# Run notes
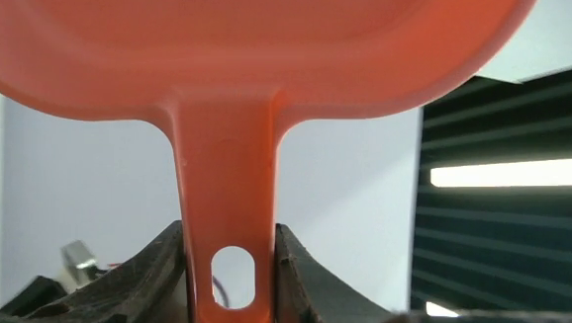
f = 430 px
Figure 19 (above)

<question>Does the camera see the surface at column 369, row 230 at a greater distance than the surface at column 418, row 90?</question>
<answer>Yes</answer>
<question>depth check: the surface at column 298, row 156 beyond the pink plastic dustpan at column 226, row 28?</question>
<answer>Yes</answer>
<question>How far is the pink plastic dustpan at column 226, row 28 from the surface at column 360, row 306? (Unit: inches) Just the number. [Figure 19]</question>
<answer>2.8</answer>
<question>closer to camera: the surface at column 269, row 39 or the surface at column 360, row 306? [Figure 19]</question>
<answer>surface at column 360, row 306</answer>
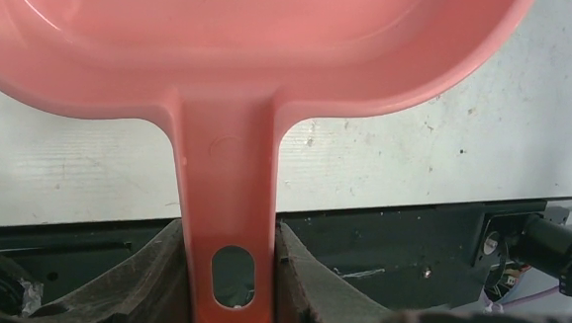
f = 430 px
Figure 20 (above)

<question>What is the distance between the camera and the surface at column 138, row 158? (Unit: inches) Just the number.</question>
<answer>10.4</answer>
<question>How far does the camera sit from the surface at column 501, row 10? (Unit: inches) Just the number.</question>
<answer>3.9</answer>
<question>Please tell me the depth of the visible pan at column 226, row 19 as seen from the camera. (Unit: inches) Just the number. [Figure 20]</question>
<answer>4.5</answer>
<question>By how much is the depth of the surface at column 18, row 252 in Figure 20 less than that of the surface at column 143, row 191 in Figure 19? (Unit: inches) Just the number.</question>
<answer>25.5</answer>
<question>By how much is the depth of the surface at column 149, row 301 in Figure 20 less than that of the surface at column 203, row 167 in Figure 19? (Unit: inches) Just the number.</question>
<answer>0.8</answer>
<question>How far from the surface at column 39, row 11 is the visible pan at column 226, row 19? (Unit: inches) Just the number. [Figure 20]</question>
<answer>1.9</answer>
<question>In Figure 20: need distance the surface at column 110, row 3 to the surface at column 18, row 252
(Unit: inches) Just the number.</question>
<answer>7.6</answer>
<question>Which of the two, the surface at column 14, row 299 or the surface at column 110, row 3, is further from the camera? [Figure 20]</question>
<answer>surface at column 14, row 299</answer>
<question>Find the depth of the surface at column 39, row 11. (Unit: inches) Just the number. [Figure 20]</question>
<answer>4.2</answer>
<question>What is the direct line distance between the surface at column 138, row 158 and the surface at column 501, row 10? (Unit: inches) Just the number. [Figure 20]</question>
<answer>8.6</answer>
